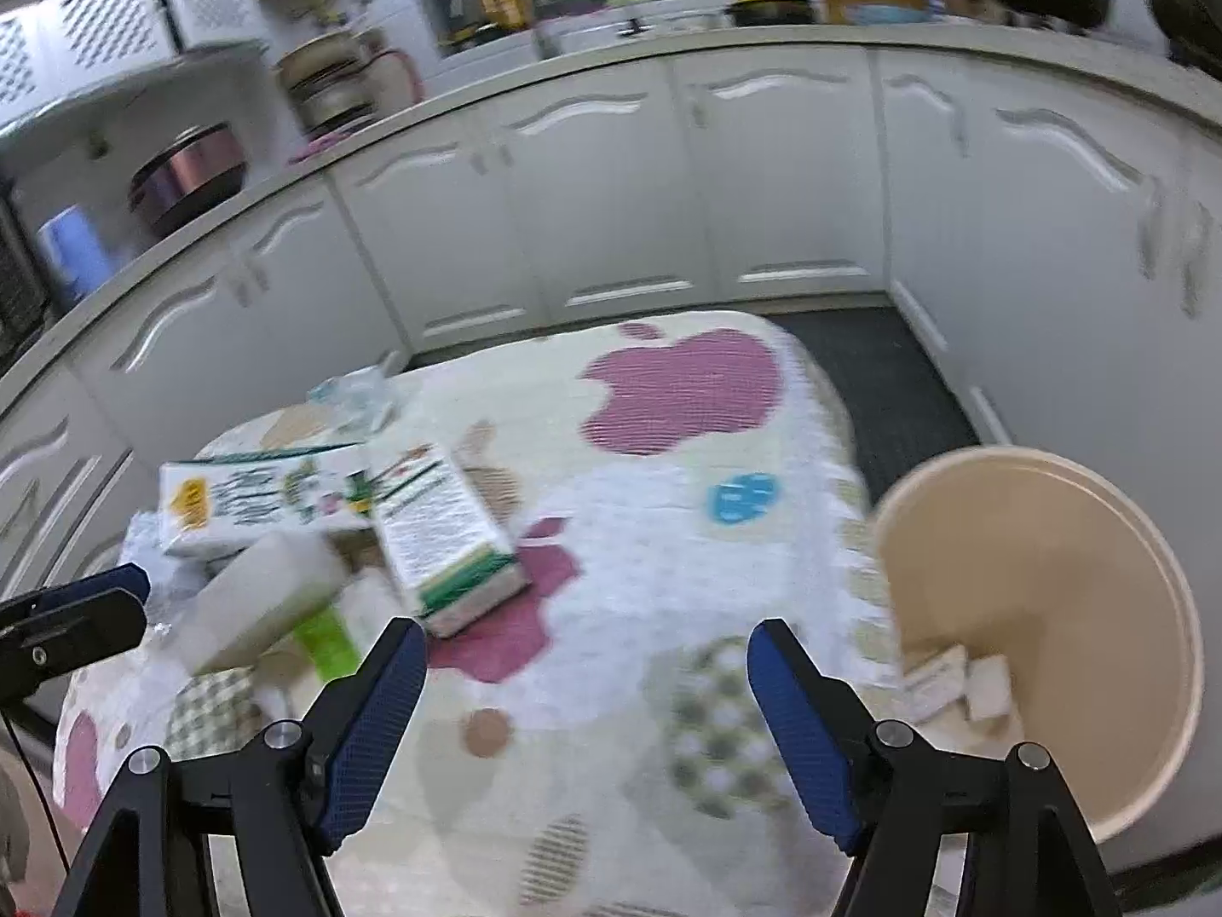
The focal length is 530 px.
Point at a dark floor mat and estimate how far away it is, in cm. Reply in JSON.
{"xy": [882, 382], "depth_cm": 99.4}
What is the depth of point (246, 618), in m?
0.196
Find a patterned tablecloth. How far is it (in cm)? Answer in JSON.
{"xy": [660, 501], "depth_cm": 24.9}
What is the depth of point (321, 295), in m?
1.142
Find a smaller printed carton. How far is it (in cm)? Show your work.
Pixel: (447, 544)
Opposite edges: (391, 568), (485, 507)
Apparent size = sqrt((485 - 391)^2 + (568 - 507)^2) = 112 px
Real size ≈ 5.2 cm
Depth = focal length * real size / apparent size = 530 * 5.2 / 112 = 24.6 cm
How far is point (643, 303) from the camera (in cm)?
132.9
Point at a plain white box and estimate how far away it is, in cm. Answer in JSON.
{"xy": [268, 599], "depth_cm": 20.0}
